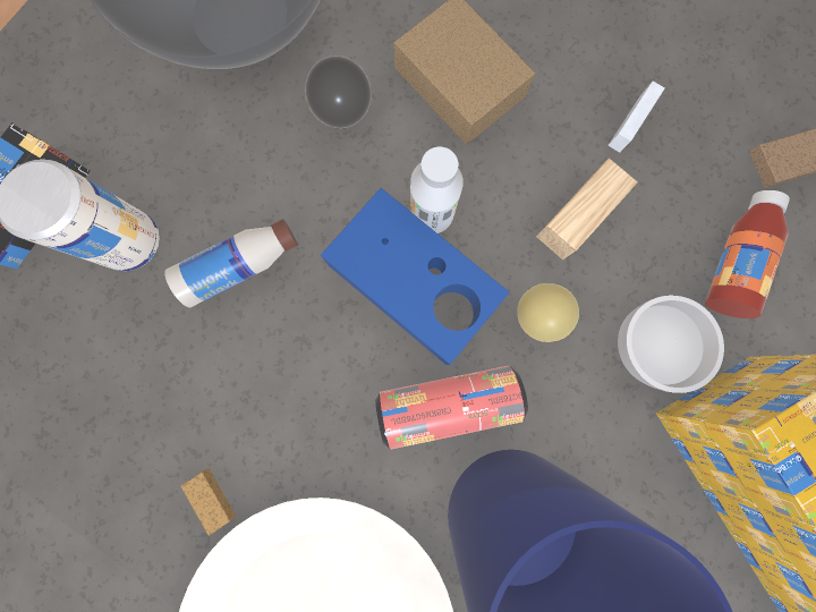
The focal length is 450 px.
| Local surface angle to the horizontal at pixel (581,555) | 89° |
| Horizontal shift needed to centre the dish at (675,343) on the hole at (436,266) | 24.0 cm |
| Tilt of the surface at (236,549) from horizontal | 23° |
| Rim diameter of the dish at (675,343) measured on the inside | 8.4 cm |
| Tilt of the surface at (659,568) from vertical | 0° |
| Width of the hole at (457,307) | 4.4 cm |
